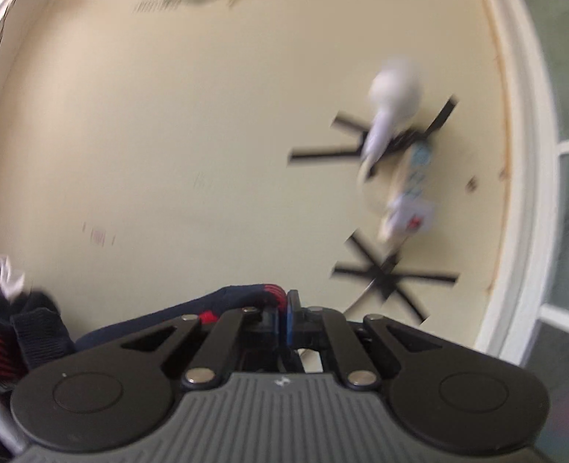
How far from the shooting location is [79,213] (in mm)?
435

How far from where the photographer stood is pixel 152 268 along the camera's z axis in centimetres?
40.0

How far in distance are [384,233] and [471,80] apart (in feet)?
0.88

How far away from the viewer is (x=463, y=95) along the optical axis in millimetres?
280

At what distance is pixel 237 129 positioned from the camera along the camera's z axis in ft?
1.16

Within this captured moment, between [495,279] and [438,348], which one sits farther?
[495,279]

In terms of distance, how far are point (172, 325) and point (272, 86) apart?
1.135ft

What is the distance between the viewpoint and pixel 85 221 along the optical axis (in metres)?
0.43

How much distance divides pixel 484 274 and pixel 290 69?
390 mm

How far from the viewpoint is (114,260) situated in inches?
16.51

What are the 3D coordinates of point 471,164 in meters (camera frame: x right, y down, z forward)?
(0.247, -0.093, 0.291)

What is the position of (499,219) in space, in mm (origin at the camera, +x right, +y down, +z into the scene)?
(297, -21, 288)

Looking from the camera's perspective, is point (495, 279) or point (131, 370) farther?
point (495, 279)

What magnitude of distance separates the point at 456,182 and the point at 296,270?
0.799ft

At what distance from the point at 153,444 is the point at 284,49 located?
42.2 centimetres

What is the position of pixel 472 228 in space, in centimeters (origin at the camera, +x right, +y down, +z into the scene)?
(25.0, -0.7, 29.8)

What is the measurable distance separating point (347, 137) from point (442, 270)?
0.693ft

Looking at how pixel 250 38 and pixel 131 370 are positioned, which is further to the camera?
pixel 250 38

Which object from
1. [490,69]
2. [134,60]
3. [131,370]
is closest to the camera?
[131,370]

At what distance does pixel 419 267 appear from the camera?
315 millimetres

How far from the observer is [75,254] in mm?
447

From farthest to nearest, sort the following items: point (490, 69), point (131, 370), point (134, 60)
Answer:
1. point (134, 60)
2. point (490, 69)
3. point (131, 370)

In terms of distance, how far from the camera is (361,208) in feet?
1.07
